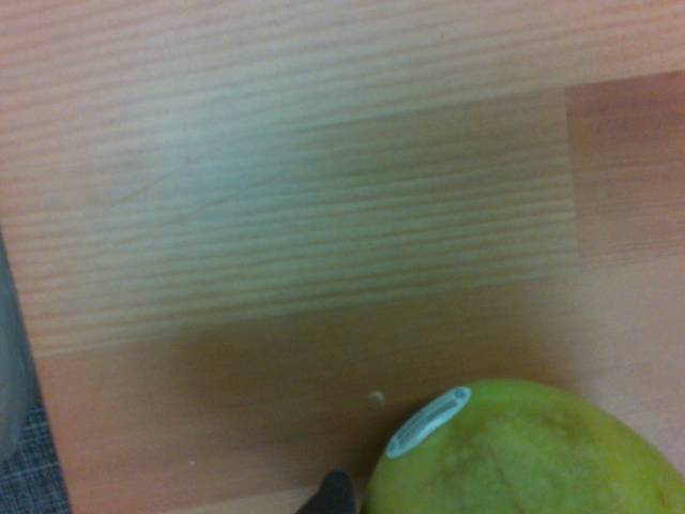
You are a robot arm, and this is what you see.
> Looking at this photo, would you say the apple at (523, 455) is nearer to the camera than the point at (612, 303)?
yep
